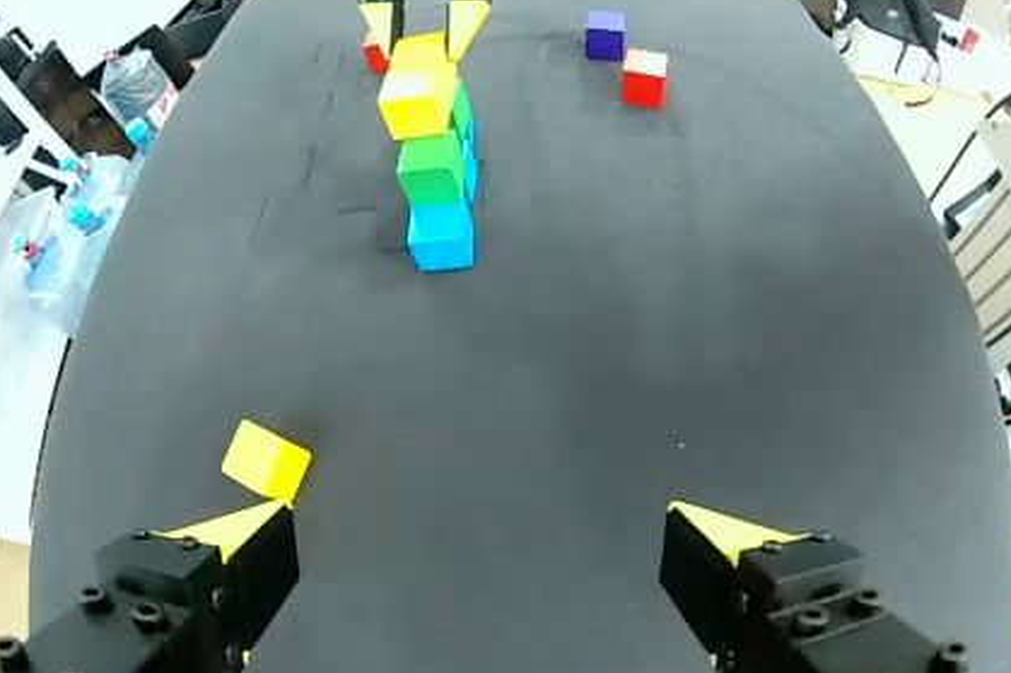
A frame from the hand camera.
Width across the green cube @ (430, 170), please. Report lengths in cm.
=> ~3.4 cm.
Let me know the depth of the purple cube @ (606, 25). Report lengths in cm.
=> ~33.6 cm.
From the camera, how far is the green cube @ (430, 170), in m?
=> ~0.253 m.
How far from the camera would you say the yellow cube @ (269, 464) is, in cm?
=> ~22.8 cm.
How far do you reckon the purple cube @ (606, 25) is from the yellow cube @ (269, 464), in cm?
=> ~37.8 cm.
